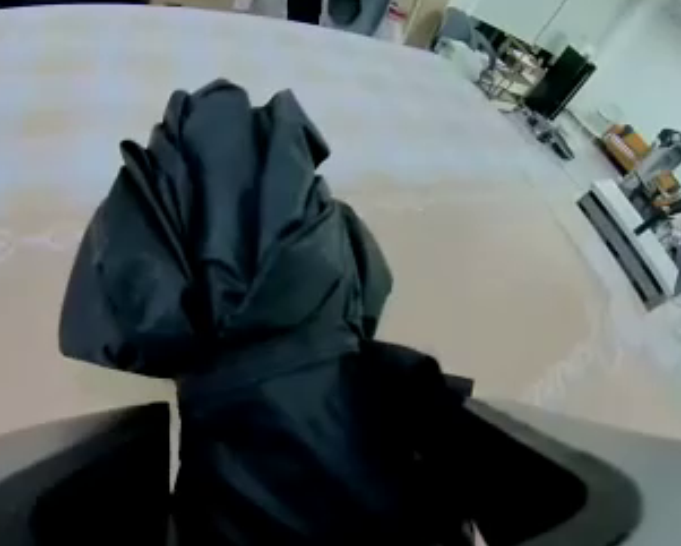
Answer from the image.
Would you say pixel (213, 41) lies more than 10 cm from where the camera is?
yes
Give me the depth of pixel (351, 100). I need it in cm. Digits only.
30.5
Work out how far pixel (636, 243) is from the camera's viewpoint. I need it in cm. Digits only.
123.0
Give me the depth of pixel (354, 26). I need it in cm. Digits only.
119.7
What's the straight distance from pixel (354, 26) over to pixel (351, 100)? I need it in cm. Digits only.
123.2
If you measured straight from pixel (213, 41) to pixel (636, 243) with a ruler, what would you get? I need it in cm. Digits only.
171.6
